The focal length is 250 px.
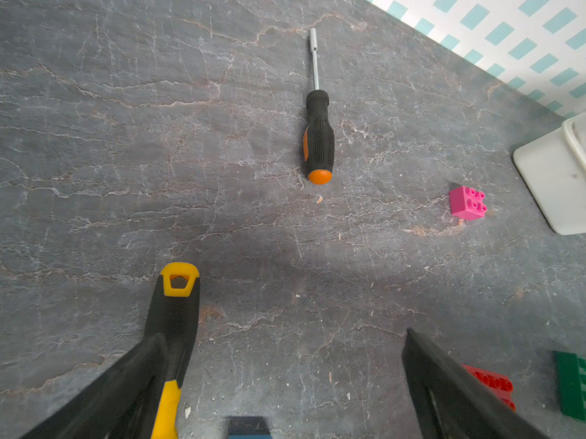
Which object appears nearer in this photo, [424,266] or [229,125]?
[229,125]

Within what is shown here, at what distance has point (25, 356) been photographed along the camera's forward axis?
0.139 m

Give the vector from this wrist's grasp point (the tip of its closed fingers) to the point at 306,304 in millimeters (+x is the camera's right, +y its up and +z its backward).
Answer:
(16, -20, -118)

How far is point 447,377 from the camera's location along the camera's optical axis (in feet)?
0.244

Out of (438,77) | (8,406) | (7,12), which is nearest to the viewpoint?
(8,406)

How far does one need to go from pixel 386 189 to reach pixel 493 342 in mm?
198

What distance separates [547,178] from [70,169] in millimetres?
576

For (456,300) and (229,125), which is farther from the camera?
(456,300)

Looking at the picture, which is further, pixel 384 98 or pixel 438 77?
pixel 438 77

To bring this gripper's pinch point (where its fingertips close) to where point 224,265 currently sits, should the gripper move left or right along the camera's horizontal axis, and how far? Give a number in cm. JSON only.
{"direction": "left", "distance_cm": 5.1}

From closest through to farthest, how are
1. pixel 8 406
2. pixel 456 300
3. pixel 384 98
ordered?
pixel 8 406 < pixel 456 300 < pixel 384 98

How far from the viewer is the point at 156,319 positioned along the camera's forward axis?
0.145m

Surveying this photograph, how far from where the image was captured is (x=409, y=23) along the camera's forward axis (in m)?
0.433

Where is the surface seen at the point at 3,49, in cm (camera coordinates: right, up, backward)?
(-22.4, 12.3, -17.5)

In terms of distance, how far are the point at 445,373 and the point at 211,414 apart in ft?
0.523

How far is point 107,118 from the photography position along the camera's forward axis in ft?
0.626

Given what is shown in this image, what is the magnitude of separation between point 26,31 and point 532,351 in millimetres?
589

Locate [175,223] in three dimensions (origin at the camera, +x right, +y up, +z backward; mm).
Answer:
(-94, -3, -190)

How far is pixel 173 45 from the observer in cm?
23.1

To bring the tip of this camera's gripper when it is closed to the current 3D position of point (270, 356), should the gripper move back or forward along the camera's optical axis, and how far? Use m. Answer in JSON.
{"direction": "forward", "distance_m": 0.096}

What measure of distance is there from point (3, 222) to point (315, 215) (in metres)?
0.230

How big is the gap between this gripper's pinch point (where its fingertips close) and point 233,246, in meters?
0.120

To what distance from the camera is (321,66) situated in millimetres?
301

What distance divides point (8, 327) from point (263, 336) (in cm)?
15.9

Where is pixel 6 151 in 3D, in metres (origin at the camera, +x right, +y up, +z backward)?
(-0.201, 0.045, -0.160)

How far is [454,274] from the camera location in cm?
29.2

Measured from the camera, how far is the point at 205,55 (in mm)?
242
